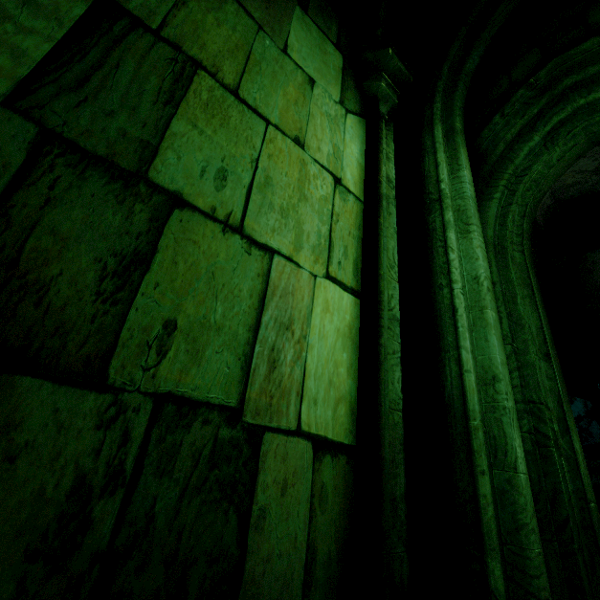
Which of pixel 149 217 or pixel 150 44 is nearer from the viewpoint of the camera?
pixel 149 217

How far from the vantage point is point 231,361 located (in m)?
1.07

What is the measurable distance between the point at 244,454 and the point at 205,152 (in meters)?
1.16

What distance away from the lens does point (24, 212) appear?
808mm

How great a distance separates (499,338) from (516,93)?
7.12ft

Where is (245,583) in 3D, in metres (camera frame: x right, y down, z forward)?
(-0.16, 0.84, 0.90)

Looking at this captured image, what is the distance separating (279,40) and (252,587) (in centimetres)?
262

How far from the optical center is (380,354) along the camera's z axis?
1548 mm

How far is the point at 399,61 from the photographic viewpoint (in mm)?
2428

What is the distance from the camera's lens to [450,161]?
93.3 inches

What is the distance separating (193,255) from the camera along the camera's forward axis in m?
1.09

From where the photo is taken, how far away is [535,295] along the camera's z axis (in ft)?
7.24

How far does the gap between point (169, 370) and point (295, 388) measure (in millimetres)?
491

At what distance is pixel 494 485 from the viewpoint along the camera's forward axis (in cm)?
142

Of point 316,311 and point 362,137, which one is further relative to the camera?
point 362,137

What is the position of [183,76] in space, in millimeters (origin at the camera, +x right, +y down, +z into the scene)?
(-496, -951, 1294)

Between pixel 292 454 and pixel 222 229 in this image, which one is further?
pixel 222 229

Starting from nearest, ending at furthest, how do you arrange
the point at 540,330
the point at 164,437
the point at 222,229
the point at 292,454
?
the point at 164,437 → the point at 292,454 → the point at 222,229 → the point at 540,330

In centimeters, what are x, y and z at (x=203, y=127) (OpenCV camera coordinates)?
(-41, -73, 129)

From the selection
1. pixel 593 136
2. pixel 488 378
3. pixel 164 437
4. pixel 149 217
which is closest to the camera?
pixel 164 437

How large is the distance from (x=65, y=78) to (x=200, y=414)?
116 centimetres

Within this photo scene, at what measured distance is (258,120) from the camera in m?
1.53

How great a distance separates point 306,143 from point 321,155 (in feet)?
0.37
